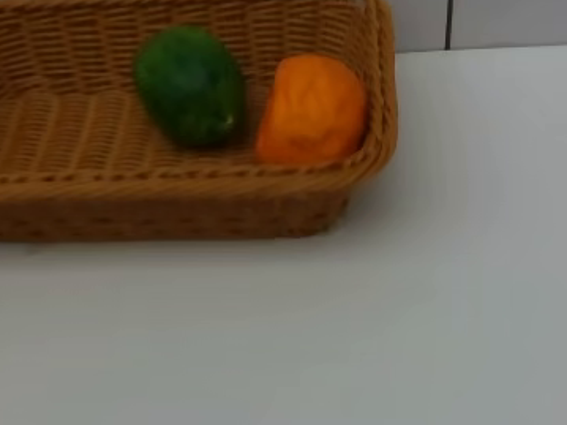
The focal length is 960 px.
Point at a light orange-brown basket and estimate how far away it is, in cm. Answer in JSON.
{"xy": [13, 130], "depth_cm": 66.5}
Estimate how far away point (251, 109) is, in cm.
66.0
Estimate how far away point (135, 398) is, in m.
0.502
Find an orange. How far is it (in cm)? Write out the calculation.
Pixel: (315, 117)
Endpoints: (266, 109), (365, 109)
Apparent size = 365 - 266 = 99 px
Physical size ≈ 5.9 cm
Distance = focal length · physical size / apparent size = 960 · 5.9 / 99 = 57.2 cm
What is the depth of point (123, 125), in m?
0.664
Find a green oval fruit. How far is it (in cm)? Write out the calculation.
Pixel: (191, 86)
Endpoints: (164, 30), (220, 143)
Apparent size = √((220 - 164)² + (143 - 30)²) = 126 px
Physical size ≈ 7.9 cm
Distance = focal length · physical size / apparent size = 960 · 7.9 / 126 = 60.2 cm
